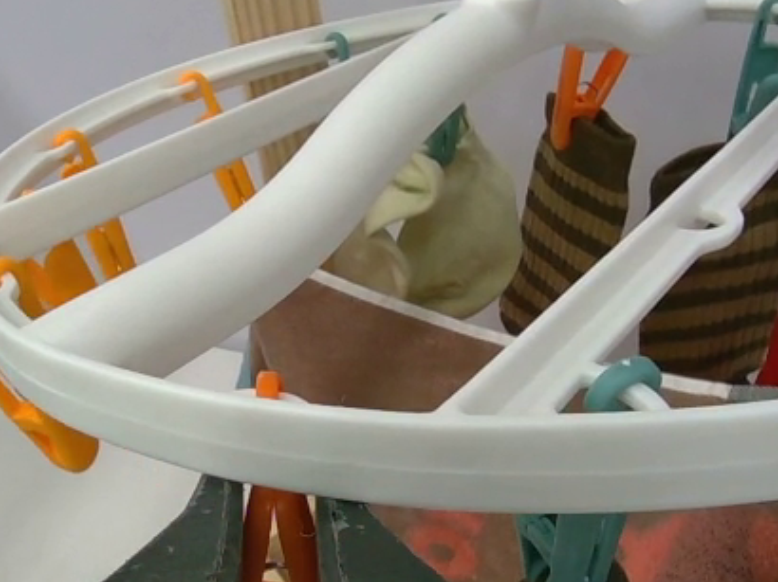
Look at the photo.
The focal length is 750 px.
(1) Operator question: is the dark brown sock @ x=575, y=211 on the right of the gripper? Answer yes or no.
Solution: yes
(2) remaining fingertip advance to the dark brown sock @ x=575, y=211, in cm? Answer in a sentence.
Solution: Depth-wise, along the approach, the dark brown sock @ x=575, y=211 lies in front of the fingers by 22.7 cm.
